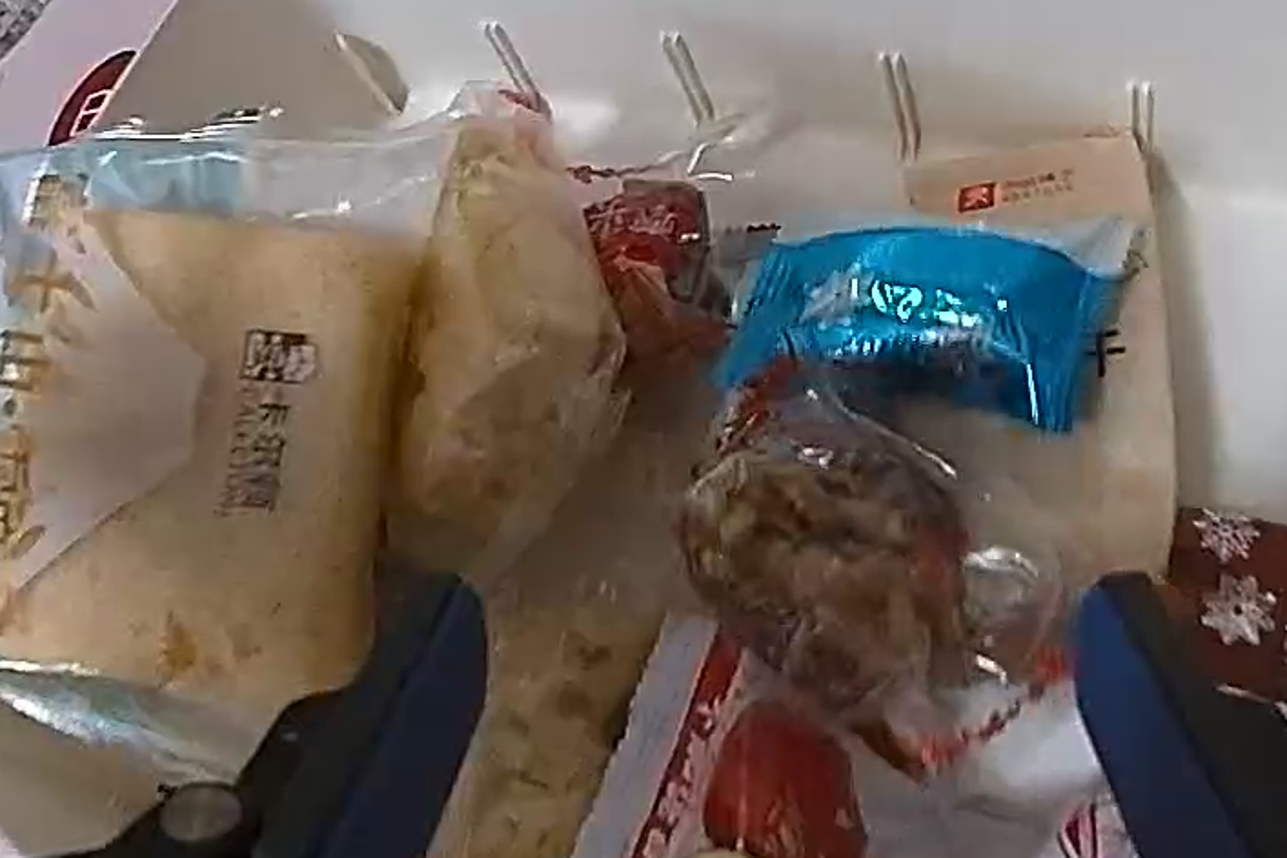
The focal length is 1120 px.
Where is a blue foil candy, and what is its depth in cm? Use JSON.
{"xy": [923, 321], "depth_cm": 21.1}
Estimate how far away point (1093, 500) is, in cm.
19.7
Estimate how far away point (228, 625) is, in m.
0.19
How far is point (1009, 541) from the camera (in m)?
0.20
